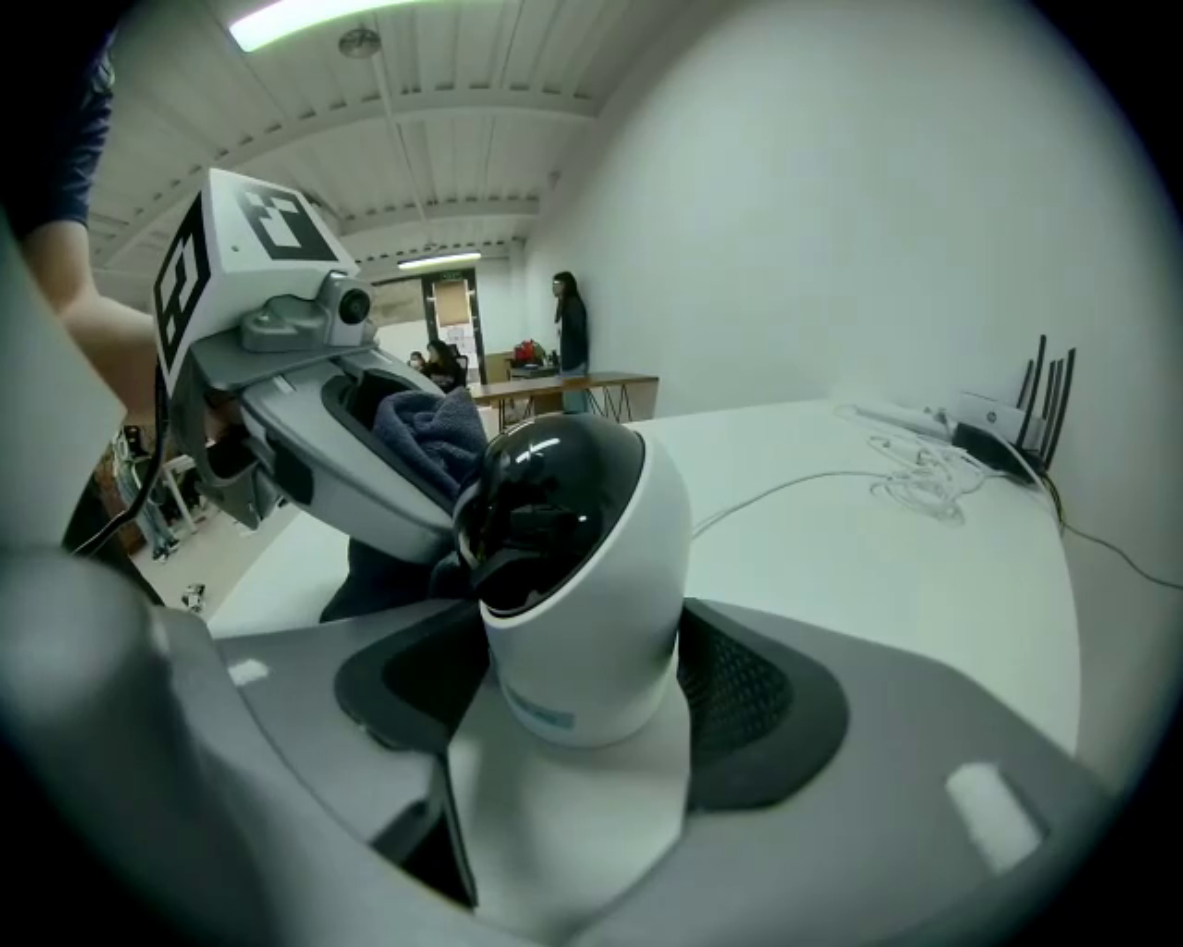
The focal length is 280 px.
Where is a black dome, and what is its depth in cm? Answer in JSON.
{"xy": [561, 478], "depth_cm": 6.2}
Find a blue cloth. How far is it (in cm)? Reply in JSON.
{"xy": [437, 435], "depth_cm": 10.6}
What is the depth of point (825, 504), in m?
0.212
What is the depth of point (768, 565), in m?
0.162
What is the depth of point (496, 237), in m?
3.537
